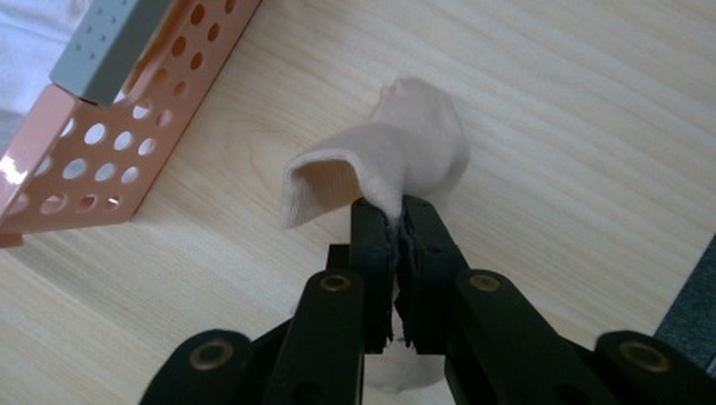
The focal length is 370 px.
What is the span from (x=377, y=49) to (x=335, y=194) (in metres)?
0.08

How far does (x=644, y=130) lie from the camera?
0.17 metres

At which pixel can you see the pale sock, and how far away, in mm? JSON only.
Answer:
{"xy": [397, 161], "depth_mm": 124}

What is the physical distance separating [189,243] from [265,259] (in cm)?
4.1

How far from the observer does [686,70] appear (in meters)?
0.17

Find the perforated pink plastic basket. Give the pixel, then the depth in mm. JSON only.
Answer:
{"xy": [103, 161], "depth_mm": 145}

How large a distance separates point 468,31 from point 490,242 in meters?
0.10

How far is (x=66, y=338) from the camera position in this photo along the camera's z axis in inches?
7.51

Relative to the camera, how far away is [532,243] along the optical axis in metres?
0.17

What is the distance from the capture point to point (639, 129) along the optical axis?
0.17 m

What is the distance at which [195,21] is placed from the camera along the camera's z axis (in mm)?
149

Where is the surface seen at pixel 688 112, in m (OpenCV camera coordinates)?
(0.155, -0.043, 0.170)

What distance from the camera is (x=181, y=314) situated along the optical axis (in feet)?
0.61

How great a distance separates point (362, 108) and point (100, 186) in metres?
0.12

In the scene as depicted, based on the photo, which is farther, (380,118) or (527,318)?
(380,118)

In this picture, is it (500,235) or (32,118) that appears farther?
(500,235)

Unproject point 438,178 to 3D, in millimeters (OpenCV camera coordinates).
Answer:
(34, -11, 152)

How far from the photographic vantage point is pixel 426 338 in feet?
0.26

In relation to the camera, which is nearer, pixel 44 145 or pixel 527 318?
pixel 527 318
